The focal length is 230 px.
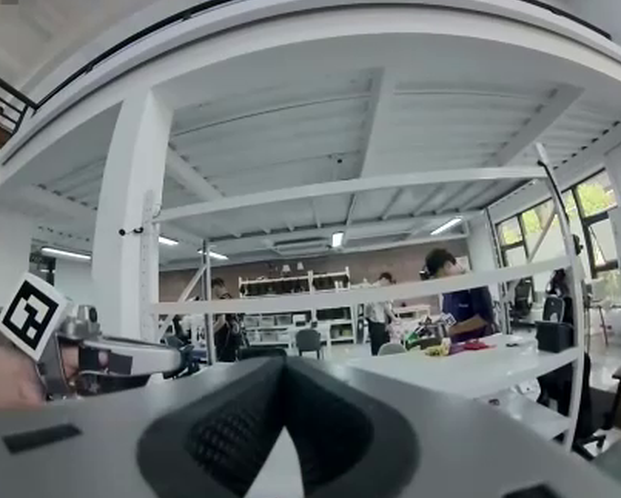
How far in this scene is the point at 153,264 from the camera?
3.126 ft

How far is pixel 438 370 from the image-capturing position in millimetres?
956

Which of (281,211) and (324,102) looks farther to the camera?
(324,102)

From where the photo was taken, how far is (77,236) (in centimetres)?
323.7

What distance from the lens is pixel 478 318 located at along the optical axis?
139.1 cm

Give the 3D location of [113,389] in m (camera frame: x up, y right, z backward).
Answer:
(-0.157, -0.210, -0.179)

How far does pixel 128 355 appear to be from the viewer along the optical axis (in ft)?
0.578

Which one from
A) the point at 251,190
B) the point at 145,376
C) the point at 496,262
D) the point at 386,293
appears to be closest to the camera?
the point at 145,376

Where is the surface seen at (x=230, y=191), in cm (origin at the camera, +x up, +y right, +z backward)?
(77.0, -106.8, -294.2)

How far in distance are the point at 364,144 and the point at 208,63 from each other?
1579 mm

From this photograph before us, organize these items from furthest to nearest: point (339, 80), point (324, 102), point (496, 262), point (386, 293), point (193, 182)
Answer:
point (193, 182) > point (324, 102) > point (339, 80) > point (496, 262) > point (386, 293)

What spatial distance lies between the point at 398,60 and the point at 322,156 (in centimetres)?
142.1

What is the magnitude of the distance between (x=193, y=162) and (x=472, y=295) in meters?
2.773

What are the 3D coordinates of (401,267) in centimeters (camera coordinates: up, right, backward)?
(-35.9, 176.3, -441.4)

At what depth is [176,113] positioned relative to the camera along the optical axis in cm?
151.0

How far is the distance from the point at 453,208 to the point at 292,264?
3333mm

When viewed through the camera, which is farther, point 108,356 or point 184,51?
point 184,51

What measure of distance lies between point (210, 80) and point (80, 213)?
3.356 m

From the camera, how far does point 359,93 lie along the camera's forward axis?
1629 mm

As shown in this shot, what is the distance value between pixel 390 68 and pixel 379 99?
29.3cm

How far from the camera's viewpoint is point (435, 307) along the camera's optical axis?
570.4 centimetres

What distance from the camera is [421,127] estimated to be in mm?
2047

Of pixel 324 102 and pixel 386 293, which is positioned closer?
pixel 386 293
